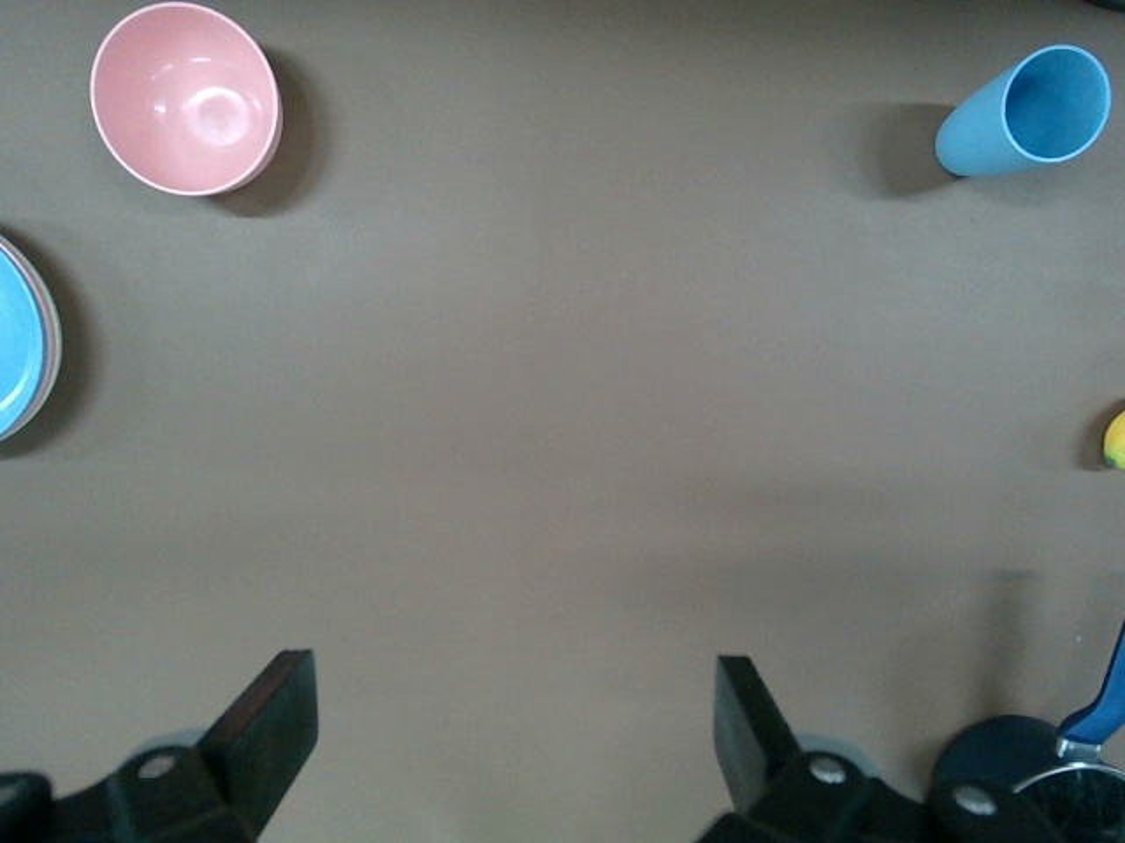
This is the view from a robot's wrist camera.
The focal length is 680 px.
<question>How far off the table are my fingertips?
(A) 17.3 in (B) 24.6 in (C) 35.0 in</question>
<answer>A</answer>
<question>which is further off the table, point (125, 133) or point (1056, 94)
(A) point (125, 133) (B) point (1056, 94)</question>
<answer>B</answer>
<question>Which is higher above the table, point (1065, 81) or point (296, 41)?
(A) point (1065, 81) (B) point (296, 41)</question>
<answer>A</answer>
